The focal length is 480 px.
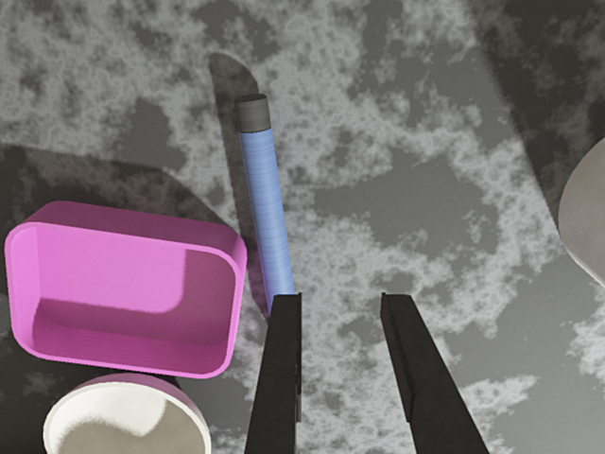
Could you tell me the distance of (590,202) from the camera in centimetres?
21.2

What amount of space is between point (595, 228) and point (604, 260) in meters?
0.014

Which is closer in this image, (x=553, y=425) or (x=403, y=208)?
(x=403, y=208)

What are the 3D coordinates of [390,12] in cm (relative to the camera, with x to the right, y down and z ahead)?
(3.7, -8.9, 20.0)

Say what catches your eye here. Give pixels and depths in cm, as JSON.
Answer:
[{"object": "bowl", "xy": [126, 419], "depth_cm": 28.6}, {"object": "tray", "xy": [126, 288], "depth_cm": 25.1}, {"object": "marker", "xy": [265, 193], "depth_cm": 21.7}]

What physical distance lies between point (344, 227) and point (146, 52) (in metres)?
0.120

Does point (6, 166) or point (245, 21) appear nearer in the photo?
point (245, 21)

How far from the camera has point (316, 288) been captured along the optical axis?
0.254m

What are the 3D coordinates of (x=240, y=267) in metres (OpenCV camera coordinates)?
(-0.029, 0.019, 0.223)

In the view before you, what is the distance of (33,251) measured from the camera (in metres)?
0.237

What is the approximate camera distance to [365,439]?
0.299m

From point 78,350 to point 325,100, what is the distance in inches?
6.92

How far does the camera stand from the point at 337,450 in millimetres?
303

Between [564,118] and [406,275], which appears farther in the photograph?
[406,275]

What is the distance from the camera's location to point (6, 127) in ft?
0.718

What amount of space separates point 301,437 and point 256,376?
0.054 meters

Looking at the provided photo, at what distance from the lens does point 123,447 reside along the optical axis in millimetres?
293

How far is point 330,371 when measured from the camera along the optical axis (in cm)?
27.7
